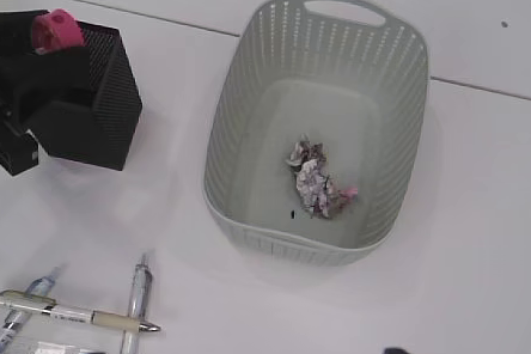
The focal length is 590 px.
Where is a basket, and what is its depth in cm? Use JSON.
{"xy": [342, 81], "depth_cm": 55.6}
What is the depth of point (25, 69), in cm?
34.4
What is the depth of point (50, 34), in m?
0.35
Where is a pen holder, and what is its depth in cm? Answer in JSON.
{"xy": [87, 126], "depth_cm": 46.2}
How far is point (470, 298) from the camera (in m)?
0.50
